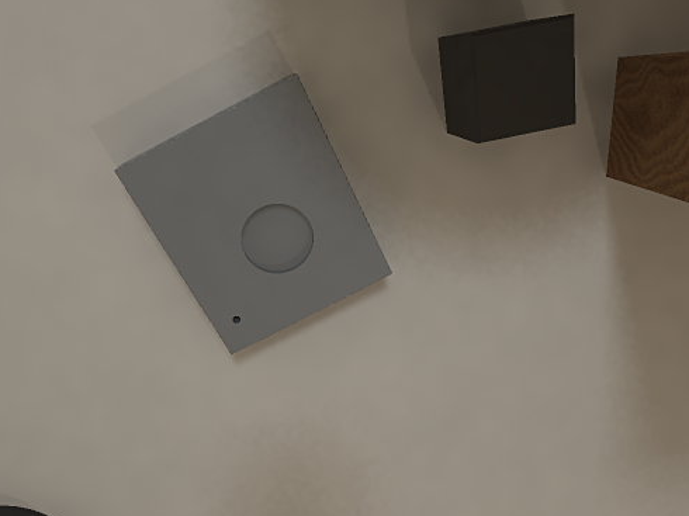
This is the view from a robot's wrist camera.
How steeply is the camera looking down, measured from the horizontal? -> 70°
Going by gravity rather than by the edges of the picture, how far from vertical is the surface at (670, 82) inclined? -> 0°
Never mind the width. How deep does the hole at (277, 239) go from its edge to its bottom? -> 0.4cm
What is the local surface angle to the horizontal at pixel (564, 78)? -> 0°
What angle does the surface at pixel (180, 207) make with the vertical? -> 90°
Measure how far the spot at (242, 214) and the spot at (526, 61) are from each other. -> 14.1cm
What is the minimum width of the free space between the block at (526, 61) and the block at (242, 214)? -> 5.6cm
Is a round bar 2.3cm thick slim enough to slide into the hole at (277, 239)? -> yes
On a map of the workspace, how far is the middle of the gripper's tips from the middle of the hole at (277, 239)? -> 0.9cm
